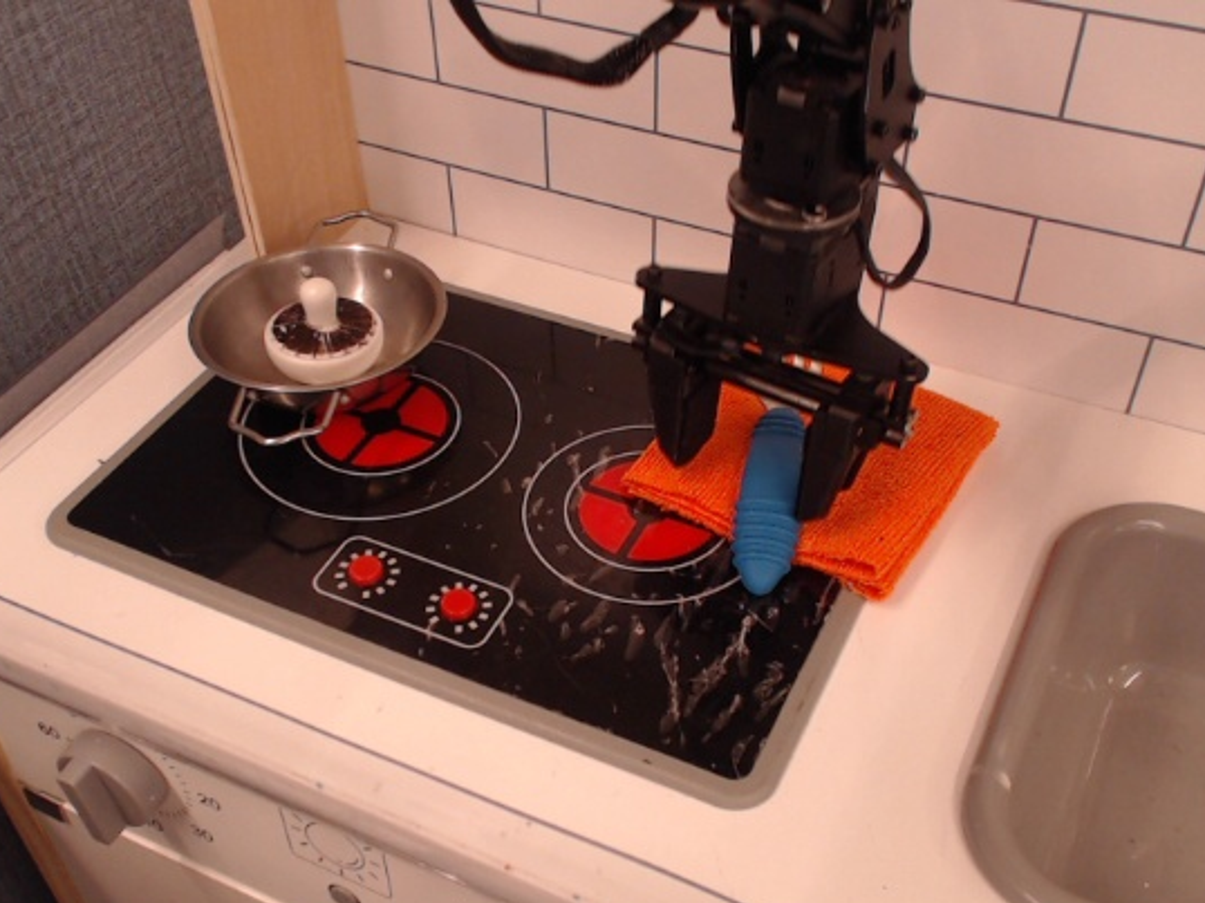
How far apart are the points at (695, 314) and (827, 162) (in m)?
0.085
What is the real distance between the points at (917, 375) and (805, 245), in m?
0.053
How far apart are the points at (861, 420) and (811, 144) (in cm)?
8.9
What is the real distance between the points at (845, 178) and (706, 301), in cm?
6.4
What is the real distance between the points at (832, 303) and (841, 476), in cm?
5.5
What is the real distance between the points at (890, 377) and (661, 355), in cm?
7.9
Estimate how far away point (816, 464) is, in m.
0.442
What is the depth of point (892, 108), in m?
0.386
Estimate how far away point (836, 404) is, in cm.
42.8
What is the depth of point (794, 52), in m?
0.398
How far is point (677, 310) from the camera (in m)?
0.458
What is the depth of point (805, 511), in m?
0.459
